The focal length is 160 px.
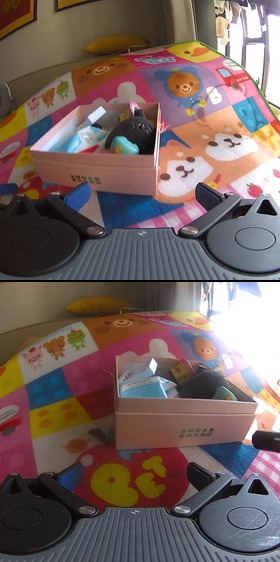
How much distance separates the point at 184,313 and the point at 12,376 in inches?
27.28

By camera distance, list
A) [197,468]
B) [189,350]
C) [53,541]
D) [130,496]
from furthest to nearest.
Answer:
[189,350] → [130,496] → [197,468] → [53,541]

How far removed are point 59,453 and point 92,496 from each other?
0.257ft

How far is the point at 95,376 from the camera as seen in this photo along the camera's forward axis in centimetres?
33.8

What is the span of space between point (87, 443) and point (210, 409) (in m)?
0.160

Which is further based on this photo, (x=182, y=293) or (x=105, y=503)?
(x=182, y=293)

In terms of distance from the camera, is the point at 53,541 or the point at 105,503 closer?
the point at 53,541

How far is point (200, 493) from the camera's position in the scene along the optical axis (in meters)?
0.074

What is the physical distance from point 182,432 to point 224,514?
0.143m

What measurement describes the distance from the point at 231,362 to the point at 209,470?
41.9cm

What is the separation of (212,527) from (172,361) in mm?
319

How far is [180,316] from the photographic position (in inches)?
22.63

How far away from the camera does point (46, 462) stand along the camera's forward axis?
0.168 meters

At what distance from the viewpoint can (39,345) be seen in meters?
0.319

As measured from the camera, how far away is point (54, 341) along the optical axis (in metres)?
0.329

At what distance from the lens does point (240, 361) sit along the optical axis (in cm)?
45.2

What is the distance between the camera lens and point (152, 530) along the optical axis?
49 mm

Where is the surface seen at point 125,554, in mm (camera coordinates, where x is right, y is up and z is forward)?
(-4, -41, 37)

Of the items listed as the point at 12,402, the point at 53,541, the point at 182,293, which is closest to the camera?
the point at 53,541

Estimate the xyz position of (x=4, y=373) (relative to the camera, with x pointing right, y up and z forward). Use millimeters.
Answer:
(-330, 121, 279)

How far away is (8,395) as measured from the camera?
0.273 m

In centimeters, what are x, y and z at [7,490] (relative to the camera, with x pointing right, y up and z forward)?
(-7.8, -4.1, 6.5)
